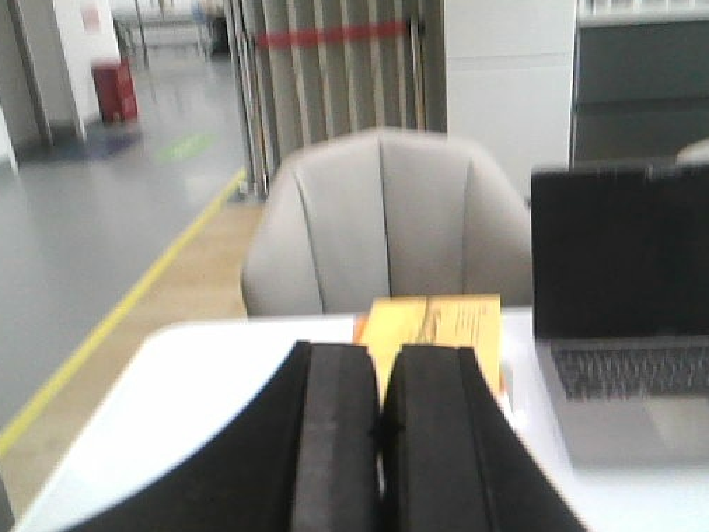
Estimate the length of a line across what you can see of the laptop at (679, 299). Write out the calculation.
Physical size: about 30.8 cm
Endpoints: (674, 165), (687, 460)
Size in pixels = sqrt((687 - 674)^2 + (460 - 165)^2) = 295 px
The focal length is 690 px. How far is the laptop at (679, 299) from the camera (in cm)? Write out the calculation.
Distance from the camera = focal length * physical size / size in pixels = 690 * 30.8 / 295 = 72.0 cm
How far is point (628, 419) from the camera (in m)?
0.655
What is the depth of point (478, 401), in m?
0.098
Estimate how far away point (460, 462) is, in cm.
8.3
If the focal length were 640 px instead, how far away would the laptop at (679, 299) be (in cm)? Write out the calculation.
Distance from the camera = focal length * physical size / size in pixels = 640 * 30.8 / 295 = 66.8 cm
